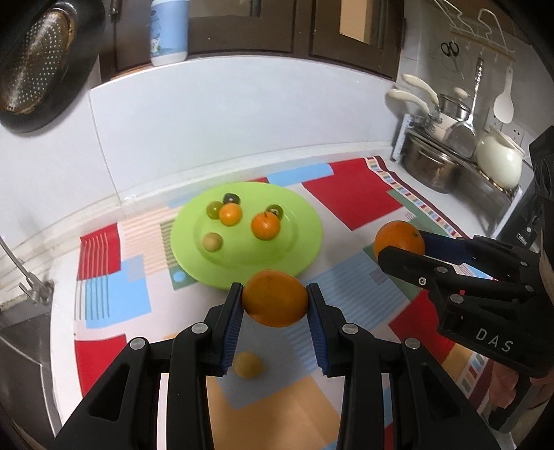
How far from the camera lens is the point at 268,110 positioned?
1.084ft

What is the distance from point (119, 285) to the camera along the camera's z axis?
0.234 meters

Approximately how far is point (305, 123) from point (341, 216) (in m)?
0.201

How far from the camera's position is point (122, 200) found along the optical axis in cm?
29.7

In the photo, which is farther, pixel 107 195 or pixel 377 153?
pixel 377 153

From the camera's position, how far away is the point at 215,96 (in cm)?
26.9

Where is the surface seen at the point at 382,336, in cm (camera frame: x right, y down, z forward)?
(12.7, 12.0, 20.7)

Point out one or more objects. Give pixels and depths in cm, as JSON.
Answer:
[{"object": "green plate", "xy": [305, 238], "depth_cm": 29.5}, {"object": "small yellow fruit", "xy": [247, 365], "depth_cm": 16.8}, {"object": "pale round fruit", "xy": [212, 241], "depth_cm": 26.9}]

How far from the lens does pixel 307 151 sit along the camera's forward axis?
427 millimetres

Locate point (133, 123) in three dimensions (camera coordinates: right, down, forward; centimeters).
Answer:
(-20.8, -16.5, 23.0)

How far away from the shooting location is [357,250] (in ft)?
0.989

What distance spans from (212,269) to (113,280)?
15.9 cm

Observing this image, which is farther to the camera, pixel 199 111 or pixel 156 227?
pixel 156 227

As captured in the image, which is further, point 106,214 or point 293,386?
point 106,214

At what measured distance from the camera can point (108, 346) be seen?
17.0 centimetres

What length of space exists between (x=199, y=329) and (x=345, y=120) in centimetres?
49.7

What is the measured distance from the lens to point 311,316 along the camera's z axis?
0.100 m

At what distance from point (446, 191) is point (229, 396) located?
688 millimetres
